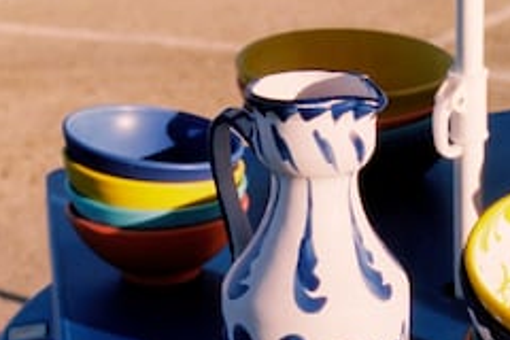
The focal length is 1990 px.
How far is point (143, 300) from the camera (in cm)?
146.4
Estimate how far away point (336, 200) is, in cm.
108.0
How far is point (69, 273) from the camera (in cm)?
152.0
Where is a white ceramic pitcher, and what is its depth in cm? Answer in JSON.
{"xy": [315, 326], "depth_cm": 108.0}
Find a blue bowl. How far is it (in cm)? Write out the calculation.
Pixel: (143, 143)
Endpoints: (62, 132), (241, 154)
Apparent size = sqrt((241 - 62)**2 + (154 - 132)**2) = 180 px
Real size ~ 13.6 cm
Distance from the camera = focal length * real size / apparent size = 1990 * 13.6 / 180 = 150.4 cm
